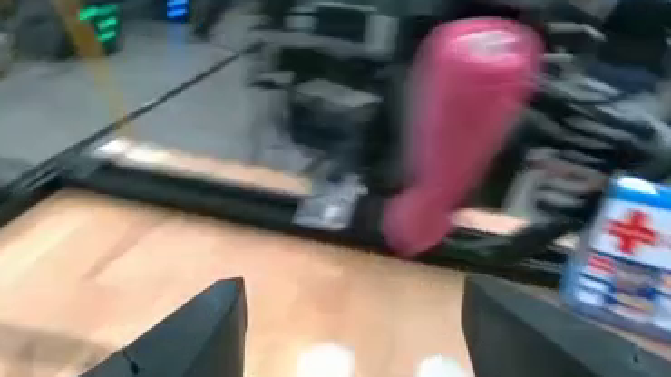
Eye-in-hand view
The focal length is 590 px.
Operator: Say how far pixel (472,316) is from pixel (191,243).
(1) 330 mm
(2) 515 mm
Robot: (2) 515 mm
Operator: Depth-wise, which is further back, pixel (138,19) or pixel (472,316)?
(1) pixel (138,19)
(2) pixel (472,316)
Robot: (1) pixel (138,19)
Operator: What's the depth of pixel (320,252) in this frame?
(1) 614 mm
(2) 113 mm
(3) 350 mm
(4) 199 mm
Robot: (1) 614 mm
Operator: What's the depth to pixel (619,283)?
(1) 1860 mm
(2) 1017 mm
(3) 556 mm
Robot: (3) 556 mm
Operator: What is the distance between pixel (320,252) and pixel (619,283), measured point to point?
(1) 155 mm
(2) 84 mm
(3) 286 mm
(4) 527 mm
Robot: (3) 286 mm
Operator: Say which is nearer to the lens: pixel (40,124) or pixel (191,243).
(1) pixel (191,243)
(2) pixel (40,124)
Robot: (1) pixel (191,243)
